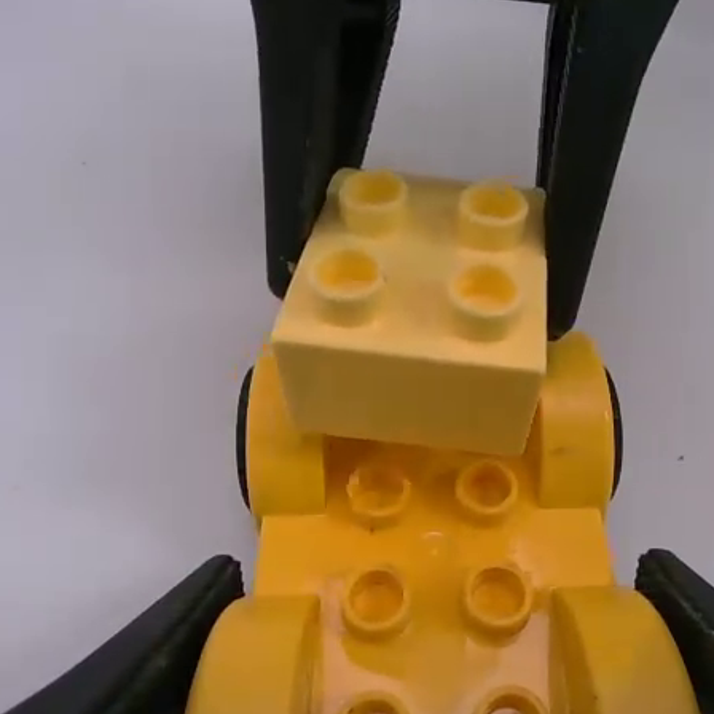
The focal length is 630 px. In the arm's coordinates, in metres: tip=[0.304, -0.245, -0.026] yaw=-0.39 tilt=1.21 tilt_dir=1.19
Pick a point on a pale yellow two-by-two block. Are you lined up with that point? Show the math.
Pale yellow two-by-two block: pixel (411, 305)
Where the gripper would land if lowered vertically: (445, 588)
Offset right in the image ≈ -0.003 m
Offset up in the image ≈ 0.019 m
Image right, in the arm's axes = (cos(yaw), sin(yaw)) = (cos(-0.39), sin(-0.39)) = (0.925, -0.380)
Image up, in the arm's axes = (-sin(yaw), cos(yaw)) = (0.380, 0.925)
Move = offset right × image right + offset up × image up = -0.003 × (0.925, -0.380) + 0.019 × (0.380, 0.925) = (0.004, 0.019) m
Target = tip + move = (0.304, -0.245) + (0.004, 0.019) = (0.308, -0.226) m
Distance to move = √(0.004² + 0.019²) = 0.019 m
Lined up (within 0.02 m)? 0.019 < 0.02, so yes
